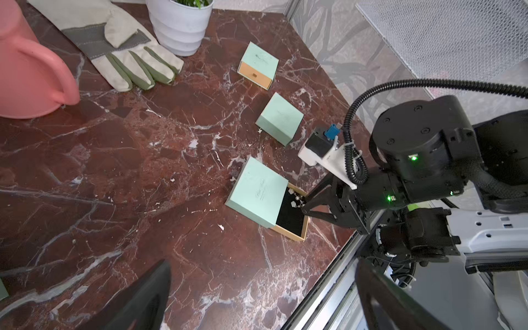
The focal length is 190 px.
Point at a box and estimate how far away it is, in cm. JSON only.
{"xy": [257, 68], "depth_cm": 47.8}
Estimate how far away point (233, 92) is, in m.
0.459
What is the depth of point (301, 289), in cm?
33.8
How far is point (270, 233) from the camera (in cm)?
35.5
